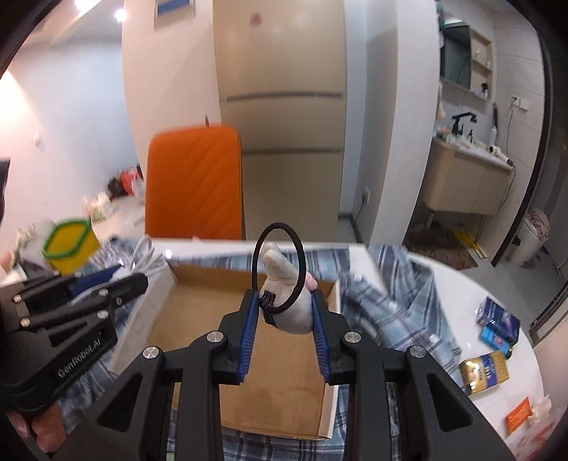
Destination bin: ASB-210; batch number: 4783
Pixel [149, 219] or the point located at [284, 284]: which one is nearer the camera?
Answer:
The point located at [284, 284]
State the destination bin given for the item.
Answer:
ASB-210
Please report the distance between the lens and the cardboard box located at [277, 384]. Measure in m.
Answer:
0.198 m
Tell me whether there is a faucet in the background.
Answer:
Yes, a dark faucet is visible at the sink in the background.
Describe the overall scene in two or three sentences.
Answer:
A black gripper holds a small white and pink plush-like object above an open box on a white table. Blue checked fabric surrounds the box, and several small packets lie to the right. Behind the table are an orange chair, tall metallic-looking panels and a washroom with a sink.
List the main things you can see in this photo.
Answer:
Chair, open box, checked cloth, small packets, plush-like object, gripper, sink
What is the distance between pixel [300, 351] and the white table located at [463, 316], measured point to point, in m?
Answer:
0.259 m
